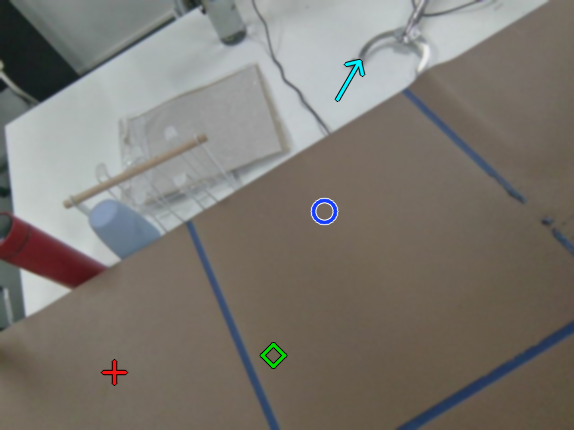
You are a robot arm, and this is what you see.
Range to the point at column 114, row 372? The camera is 0.578 meters from the point at column 114, row 372.
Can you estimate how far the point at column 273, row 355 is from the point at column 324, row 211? They're about 0.211 meters apart.
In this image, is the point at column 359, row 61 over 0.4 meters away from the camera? Yes
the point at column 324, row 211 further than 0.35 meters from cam Yes
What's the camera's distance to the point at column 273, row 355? About 0.526 meters from the camera.
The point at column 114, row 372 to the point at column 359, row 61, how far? Straight line: 0.706 meters.
